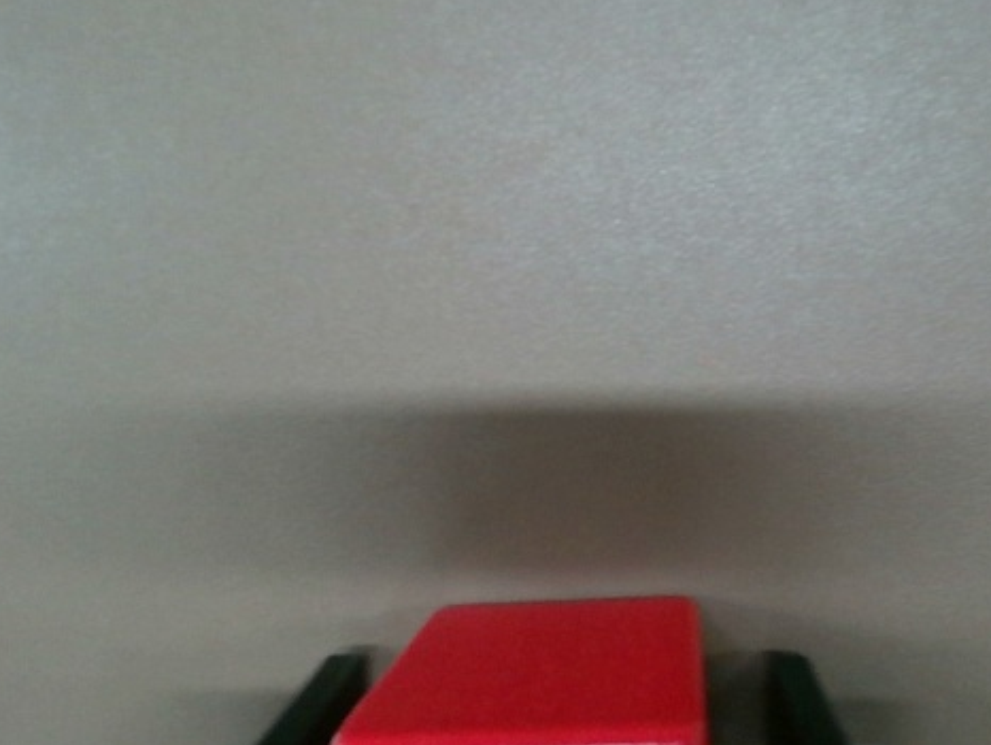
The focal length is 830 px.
Q1. my fingertips and the red block seen at [528, 733], less than 0.092 metres apart? Return JSON.
A1. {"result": true}

